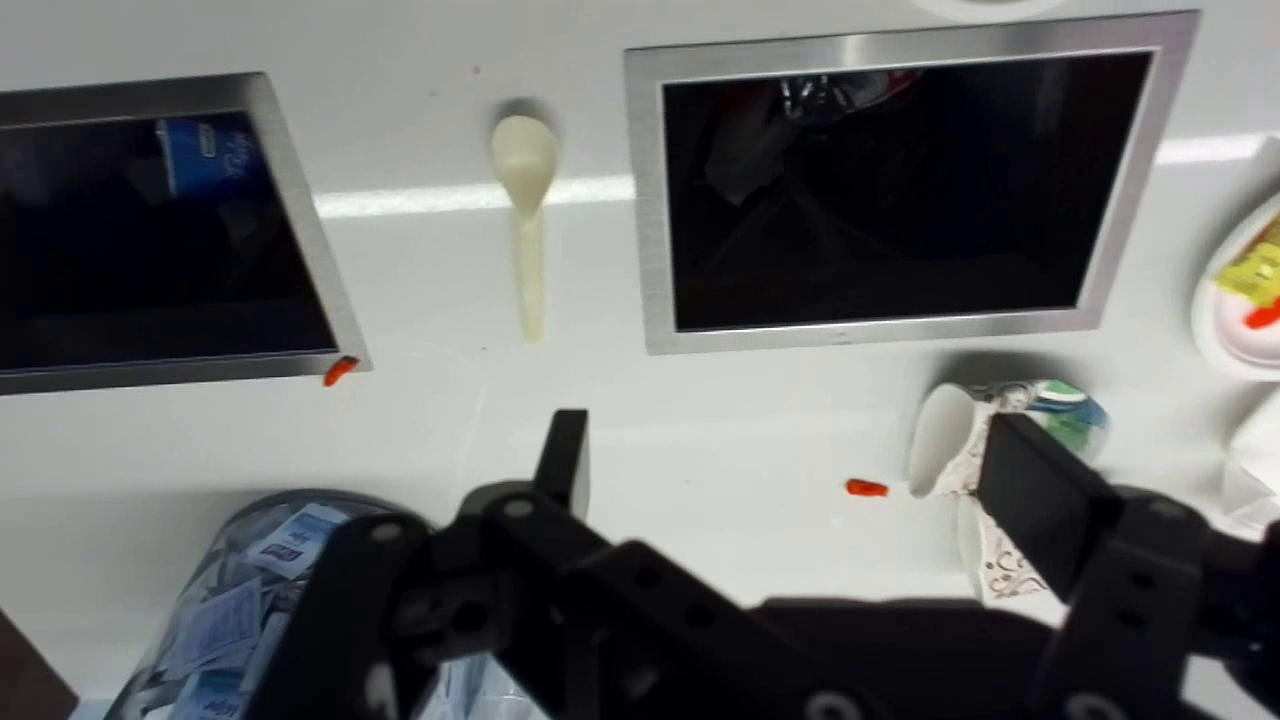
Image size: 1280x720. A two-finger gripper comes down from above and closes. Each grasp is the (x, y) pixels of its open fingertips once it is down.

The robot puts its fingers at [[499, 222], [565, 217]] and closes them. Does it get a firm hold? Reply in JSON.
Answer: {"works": true}

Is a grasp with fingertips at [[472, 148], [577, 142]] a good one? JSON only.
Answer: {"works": true}

